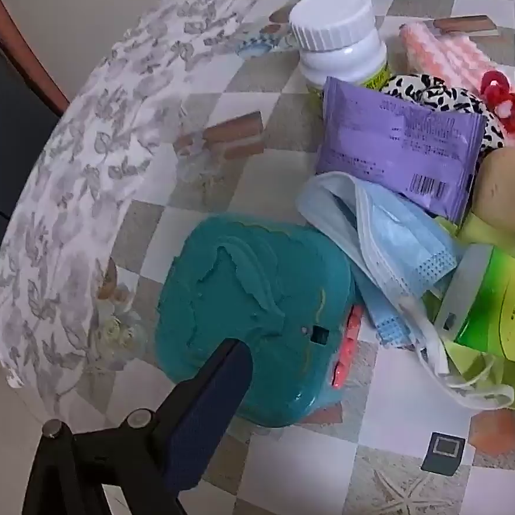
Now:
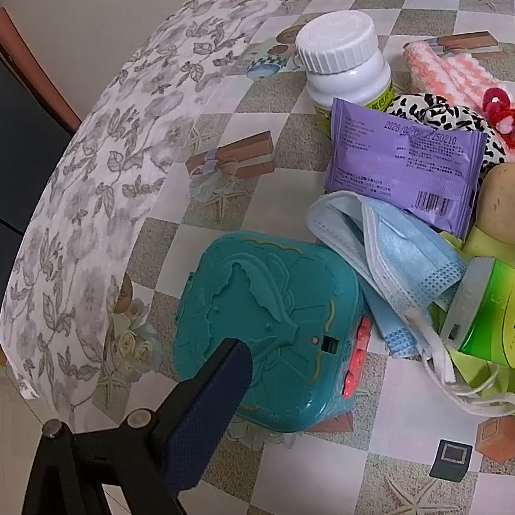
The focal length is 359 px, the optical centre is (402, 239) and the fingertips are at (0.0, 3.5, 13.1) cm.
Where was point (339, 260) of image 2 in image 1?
[330, 244]
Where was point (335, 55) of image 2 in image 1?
[330, 31]
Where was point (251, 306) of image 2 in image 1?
[237, 293]
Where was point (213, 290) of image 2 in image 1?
[197, 275]
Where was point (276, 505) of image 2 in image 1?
[265, 499]
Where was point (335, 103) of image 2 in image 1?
[328, 82]
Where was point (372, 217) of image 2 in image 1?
[366, 200]
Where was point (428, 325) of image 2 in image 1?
[422, 314]
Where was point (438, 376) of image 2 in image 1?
[431, 367]
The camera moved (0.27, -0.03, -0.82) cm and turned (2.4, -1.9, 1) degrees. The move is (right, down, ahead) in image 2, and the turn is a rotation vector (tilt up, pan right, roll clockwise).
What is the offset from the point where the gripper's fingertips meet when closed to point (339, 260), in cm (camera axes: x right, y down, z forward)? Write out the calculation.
Same point in image 1: (330, 244)
Lens distortion: small
Corrected for the turn = (330, 244) rotated by (-2.4, 1.9, -1) degrees = (342, 260)
Shift in x = 342 - 339 = 3 px, too small to triangulate
Depth by eye: about 14.7 cm
Right of the camera = (x - centre x) * depth / focal length = (339 - 402) * 14.7 / 359 = -2.6 cm
Down from the camera = (y - centre y) * depth / focal length = (260 - 239) * 14.7 / 359 = 0.9 cm
Offset = (right, down, depth) - fingertips = (-2.6, 0.9, 14.7) - (0.0, 3.5, 13.1) = (-2.6, -2.6, 1.6) cm
Between the fingers? no
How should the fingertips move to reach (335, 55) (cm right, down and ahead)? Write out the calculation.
Same point in image 1: (330, 31)
Lens distortion: too large to triangulate
Depth by eye: about 18.5 cm
Right of the camera: about -3.8 cm
Down from the camera: about -10.6 cm
Offset = (right, down, depth) - fingertips = (-3.8, -10.6, 18.5) - (0.0, 3.5, 13.1) = (-3.8, -14.1, 5.4) cm
Between the fingers? no
